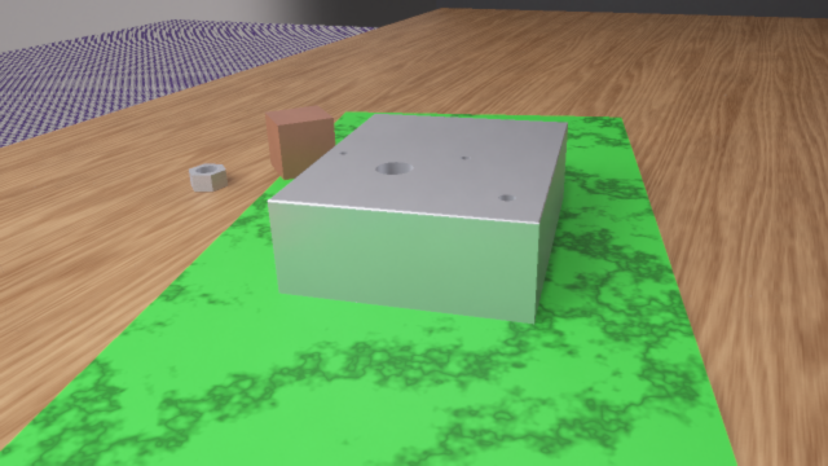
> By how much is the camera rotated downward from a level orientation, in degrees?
25°.
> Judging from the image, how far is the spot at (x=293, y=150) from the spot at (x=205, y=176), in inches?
2.7 inches.
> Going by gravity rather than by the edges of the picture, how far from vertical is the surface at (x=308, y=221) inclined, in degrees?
0°.
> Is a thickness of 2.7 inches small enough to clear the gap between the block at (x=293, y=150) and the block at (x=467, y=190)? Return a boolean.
False
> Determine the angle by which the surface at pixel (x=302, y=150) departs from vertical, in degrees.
0°.
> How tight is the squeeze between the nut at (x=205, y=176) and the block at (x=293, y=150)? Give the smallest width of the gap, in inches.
1.6 inches.
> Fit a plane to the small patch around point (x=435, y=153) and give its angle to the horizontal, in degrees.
0°.
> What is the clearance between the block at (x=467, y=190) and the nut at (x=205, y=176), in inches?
4.6 inches.
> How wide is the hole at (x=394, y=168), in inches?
0.8 inches.
